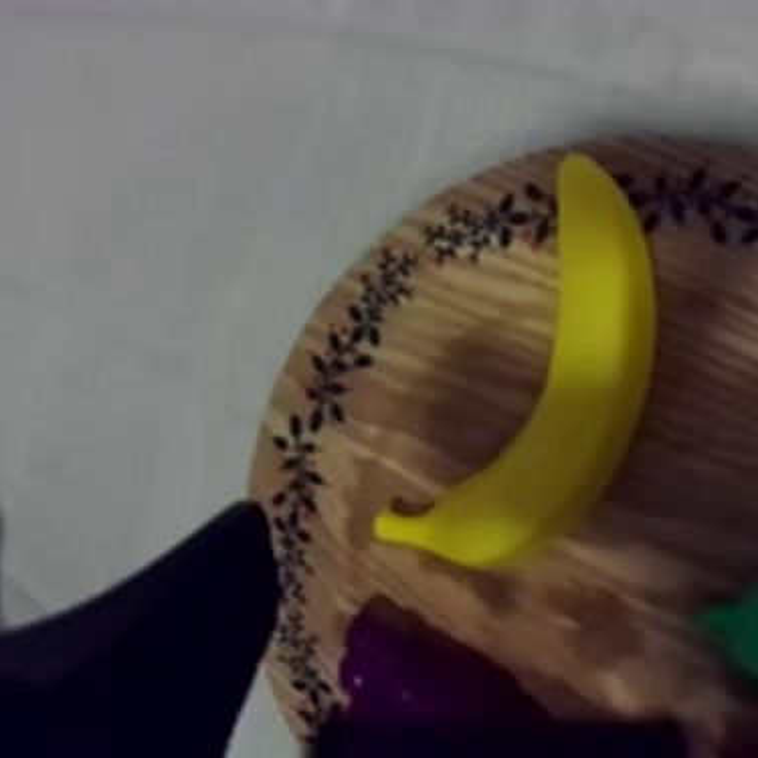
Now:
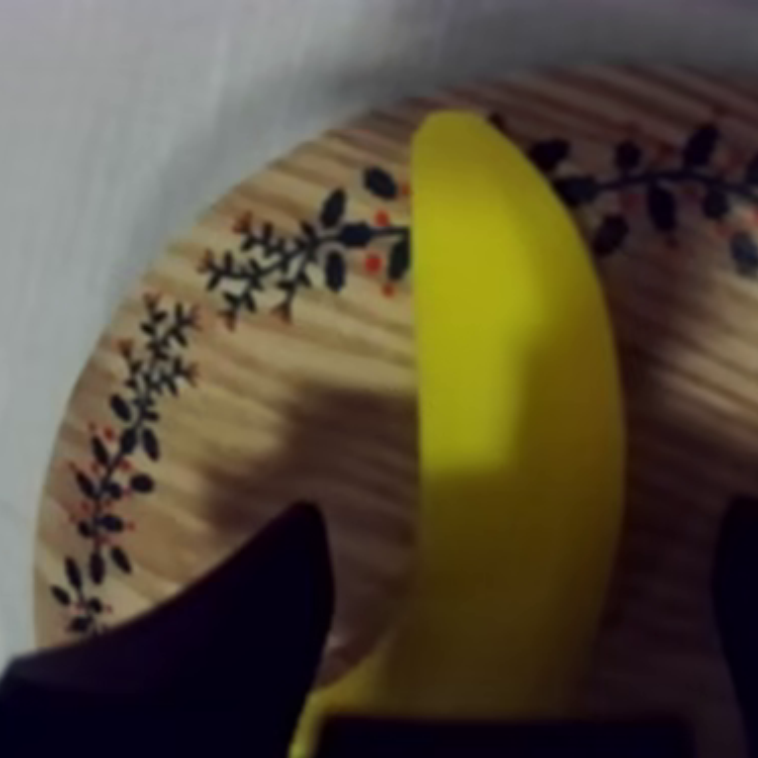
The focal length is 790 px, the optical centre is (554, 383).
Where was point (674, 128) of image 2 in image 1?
[684, 170]
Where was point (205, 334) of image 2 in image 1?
[421, 270]
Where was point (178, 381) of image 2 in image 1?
[400, 296]
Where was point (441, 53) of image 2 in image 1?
[566, 127]
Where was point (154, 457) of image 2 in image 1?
[375, 344]
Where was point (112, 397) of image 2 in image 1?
[350, 307]
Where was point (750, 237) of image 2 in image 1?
[721, 224]
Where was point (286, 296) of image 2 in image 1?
[474, 249]
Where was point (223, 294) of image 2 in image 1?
[435, 247]
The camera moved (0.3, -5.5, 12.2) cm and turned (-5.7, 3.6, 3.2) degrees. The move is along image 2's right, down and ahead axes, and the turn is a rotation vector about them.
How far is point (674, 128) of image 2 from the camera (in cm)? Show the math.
Match in image 1: (684, 170)
Lens distortion: too large to triangulate
Depth by eye ~ 12.1 cm
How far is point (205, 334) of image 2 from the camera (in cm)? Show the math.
Match in image 1: (421, 270)
Lens distortion: too large to triangulate
Depth by eye ~ 15.1 cm
